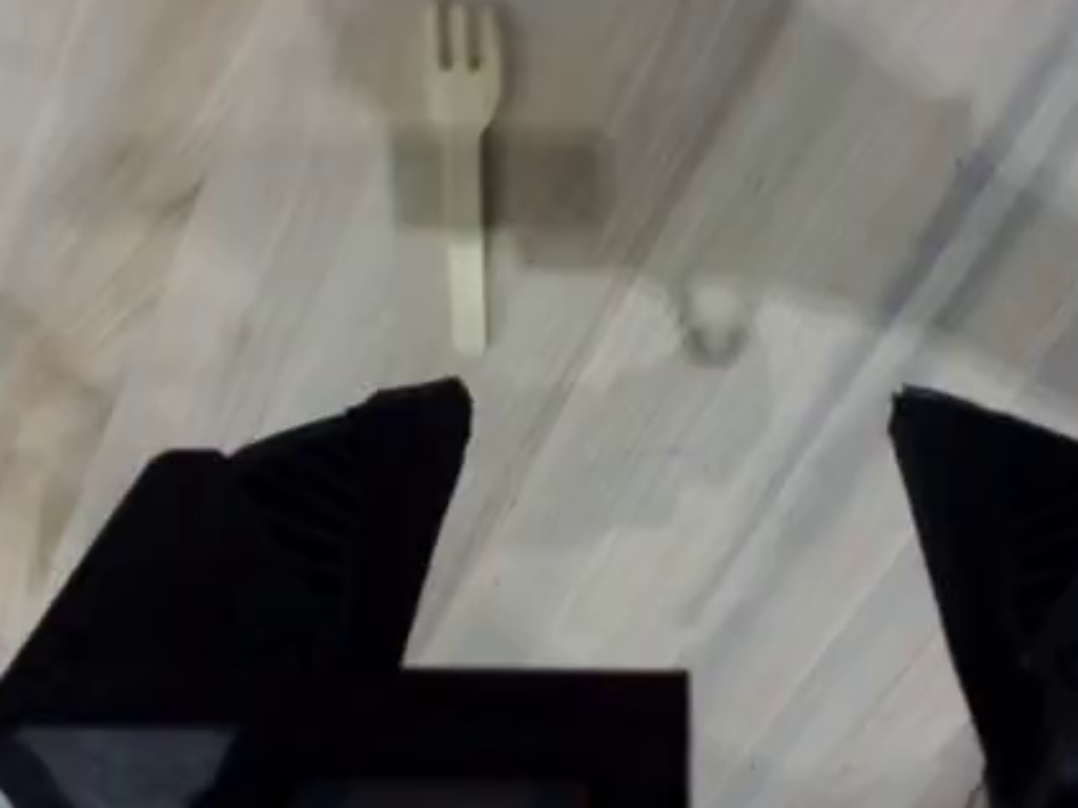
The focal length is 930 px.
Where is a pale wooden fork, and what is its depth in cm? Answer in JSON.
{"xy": [462, 24], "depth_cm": 28.5}
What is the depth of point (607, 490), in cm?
34.9
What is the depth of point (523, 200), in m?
0.307
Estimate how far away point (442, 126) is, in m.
0.293
